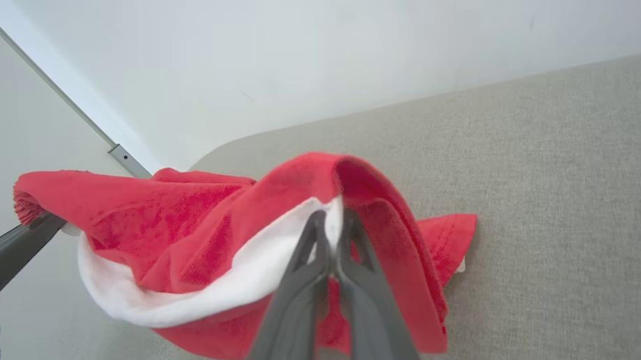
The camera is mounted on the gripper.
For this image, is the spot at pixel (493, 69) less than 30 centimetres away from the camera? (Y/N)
N
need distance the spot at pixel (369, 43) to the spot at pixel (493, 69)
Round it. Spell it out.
twenty centimetres
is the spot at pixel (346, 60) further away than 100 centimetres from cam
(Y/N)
N
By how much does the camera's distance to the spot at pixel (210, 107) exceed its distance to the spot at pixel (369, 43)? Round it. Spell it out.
thirty-two centimetres
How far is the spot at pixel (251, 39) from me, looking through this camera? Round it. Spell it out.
sixty-eight centimetres
